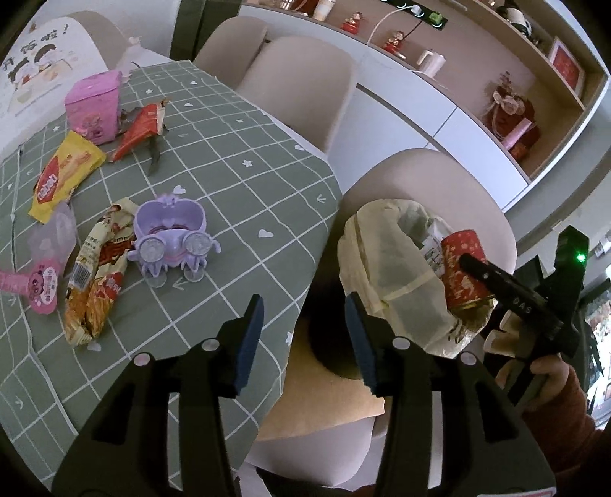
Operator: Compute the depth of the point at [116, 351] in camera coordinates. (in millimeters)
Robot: 126 millimeters
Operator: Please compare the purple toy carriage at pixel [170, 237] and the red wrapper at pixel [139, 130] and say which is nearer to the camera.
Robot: The purple toy carriage
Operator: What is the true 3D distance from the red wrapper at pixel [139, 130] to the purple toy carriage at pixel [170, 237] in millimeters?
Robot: 157 millimeters
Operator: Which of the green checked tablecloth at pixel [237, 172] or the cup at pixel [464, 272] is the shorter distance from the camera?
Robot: The cup
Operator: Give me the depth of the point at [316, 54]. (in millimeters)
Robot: 649 millimeters
